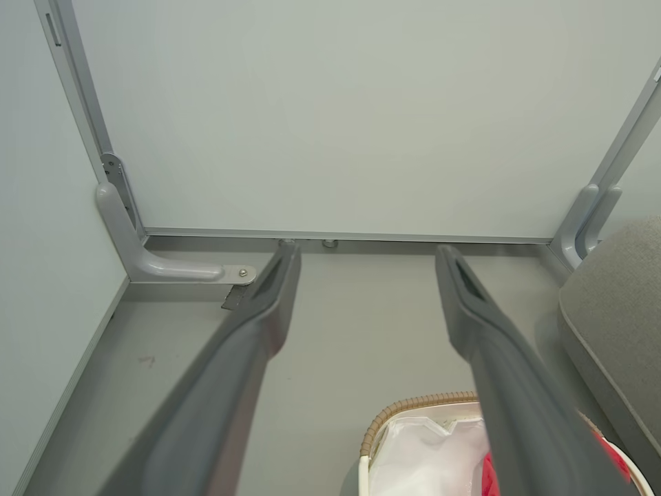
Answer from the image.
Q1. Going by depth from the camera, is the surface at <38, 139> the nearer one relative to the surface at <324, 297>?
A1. Yes.

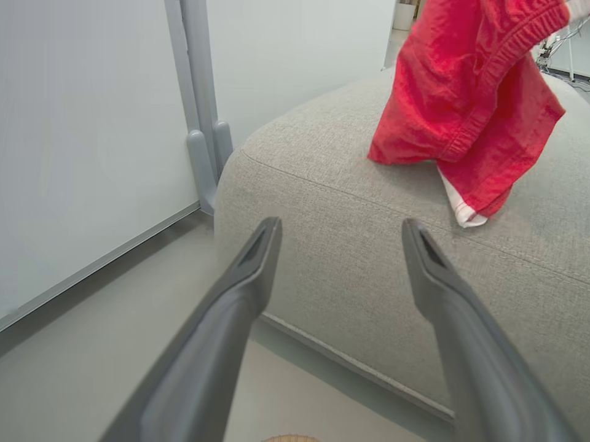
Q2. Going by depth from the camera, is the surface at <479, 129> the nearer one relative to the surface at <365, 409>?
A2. Yes.

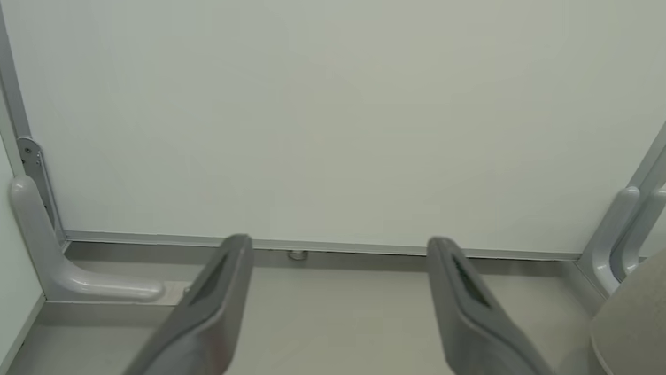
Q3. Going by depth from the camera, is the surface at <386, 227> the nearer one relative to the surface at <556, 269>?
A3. Yes.

